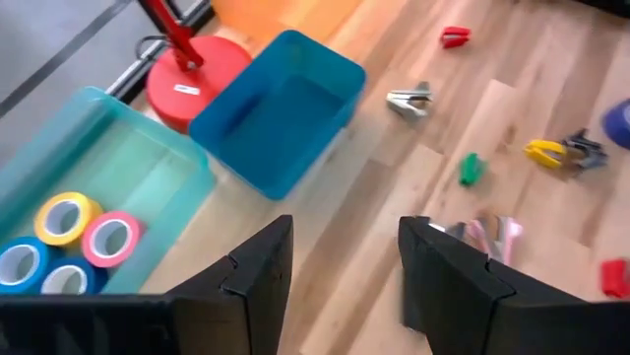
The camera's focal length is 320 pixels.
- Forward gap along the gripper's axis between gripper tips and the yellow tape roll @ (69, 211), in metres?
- Approx. 0.244 metres.
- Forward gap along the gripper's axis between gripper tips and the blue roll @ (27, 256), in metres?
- Approx. 0.198 metres.
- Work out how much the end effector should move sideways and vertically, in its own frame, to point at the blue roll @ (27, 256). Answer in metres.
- You'd move 0.328 metres to the left and 0.141 metres down.
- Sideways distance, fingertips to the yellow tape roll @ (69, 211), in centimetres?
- That's 30.8 centimetres to the left.
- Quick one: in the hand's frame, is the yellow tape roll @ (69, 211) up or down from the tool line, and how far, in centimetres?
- It's 10.8 centimetres down in the gripper's frame.
